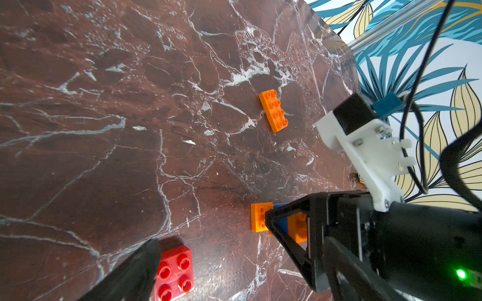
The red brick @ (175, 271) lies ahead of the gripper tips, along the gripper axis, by 0.02 m.
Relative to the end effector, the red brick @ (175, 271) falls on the left.
